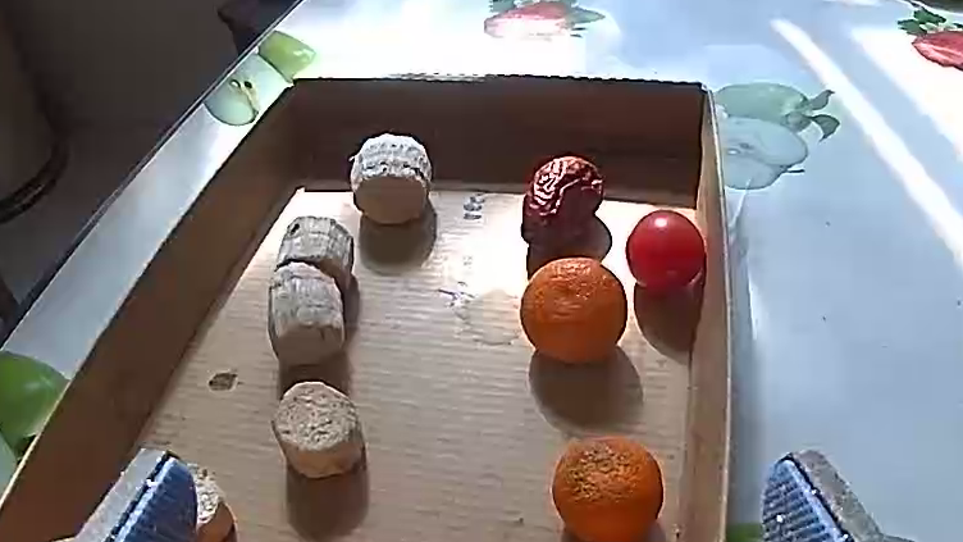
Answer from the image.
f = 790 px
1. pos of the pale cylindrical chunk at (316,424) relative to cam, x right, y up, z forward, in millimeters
(-52, -59, 239)
